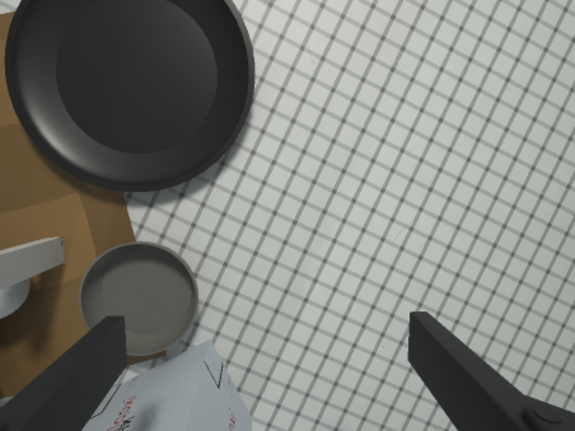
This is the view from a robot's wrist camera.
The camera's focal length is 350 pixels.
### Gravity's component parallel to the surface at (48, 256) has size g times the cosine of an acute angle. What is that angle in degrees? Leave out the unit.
0

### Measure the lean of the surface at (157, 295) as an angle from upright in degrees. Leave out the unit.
90

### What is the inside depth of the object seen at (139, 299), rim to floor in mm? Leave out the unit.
17

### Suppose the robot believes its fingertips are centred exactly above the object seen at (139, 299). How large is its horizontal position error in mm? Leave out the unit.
85

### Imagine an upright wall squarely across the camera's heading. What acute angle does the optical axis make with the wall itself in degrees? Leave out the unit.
8

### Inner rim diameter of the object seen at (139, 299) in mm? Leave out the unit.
75

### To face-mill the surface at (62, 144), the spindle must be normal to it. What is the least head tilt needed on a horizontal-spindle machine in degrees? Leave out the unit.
67

